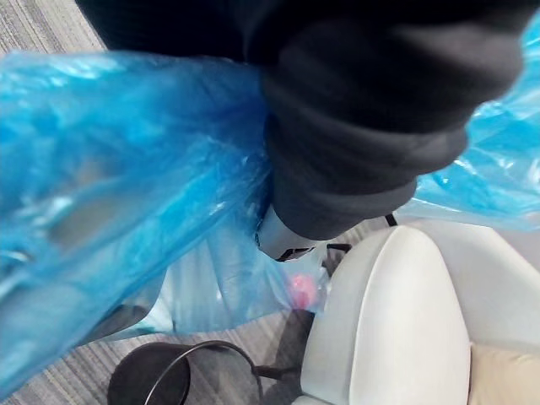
### camera to the spot at (476, 376) longer than camera to the bag at pixel (126, 169)? Answer in JSON.
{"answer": true}

### What's the distance between the bag at pixel (126, 169) and the spot at (387, 288)? Measure in inches. Answer in JSON.
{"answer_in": 27}

### When you look at this picture and think about how far things are from the camera, which would you say is nearer, the spot at (213, 375) or the spot at (341, 386)? Answer in JSON.
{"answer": "spot at (341, 386)"}

### From this vantage point, how far off is the spot at (241, 79)? Measure in inches. Answer in JSON.
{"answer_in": 3}

